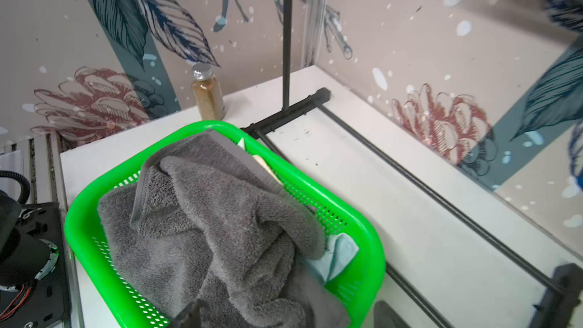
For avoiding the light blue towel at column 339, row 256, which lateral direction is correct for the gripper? left
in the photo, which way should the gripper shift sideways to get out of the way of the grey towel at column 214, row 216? right
